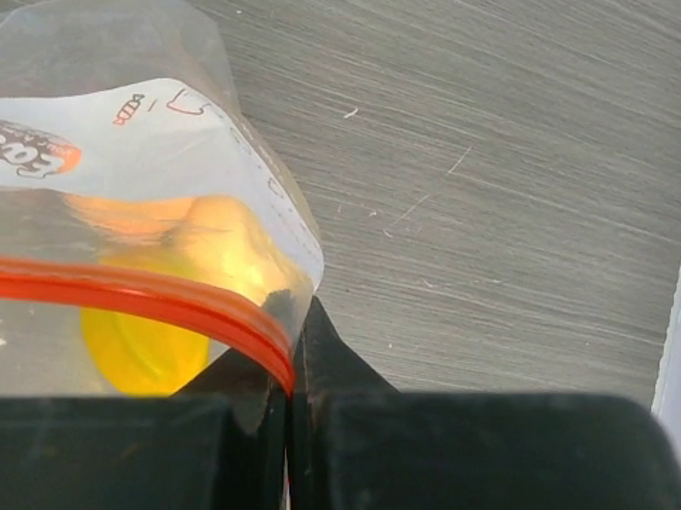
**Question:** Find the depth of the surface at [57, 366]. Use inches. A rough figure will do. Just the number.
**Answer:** 13

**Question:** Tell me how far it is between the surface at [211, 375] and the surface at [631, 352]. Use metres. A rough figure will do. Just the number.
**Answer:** 0.49

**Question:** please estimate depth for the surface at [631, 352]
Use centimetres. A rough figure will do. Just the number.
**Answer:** 50

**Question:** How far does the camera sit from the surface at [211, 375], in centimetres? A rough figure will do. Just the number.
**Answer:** 9

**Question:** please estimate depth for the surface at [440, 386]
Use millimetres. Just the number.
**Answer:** 431

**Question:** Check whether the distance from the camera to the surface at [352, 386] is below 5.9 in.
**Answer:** yes

